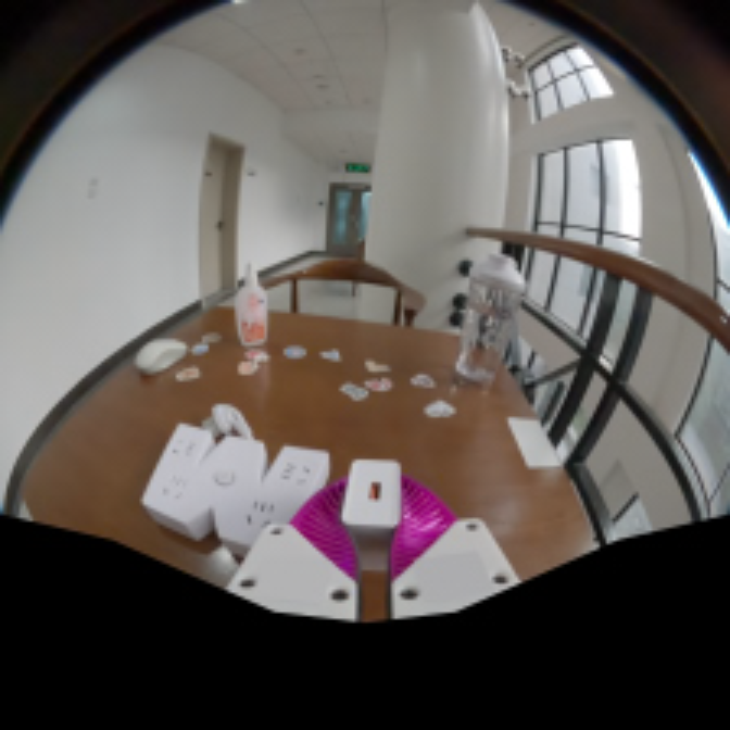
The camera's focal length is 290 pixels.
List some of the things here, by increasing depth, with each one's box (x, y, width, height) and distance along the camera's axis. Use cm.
1. white power strip: [225, 525, 133, 97], 6.7 cm
2. white power strip: [391, 518, 130, 101], 6.8 cm
3. white power strip: [143, 424, 124, 117], 19.4 cm
4. white power strip: [212, 446, 117, 111], 21.7 cm
5. white paper card: [508, 417, 53, 52], 32.1 cm
6. clear plastic water bottle: [456, 254, 69, 131], 35.3 cm
7. white computer mouse: [134, 339, 55, 36], 36.6 cm
8. white glue bottle: [235, 264, 32, 81], 44.1 cm
9. small paper sticker: [244, 349, 26, 16], 45.4 cm
10. wooden chair: [261, 257, 166, 69], 88.0 cm

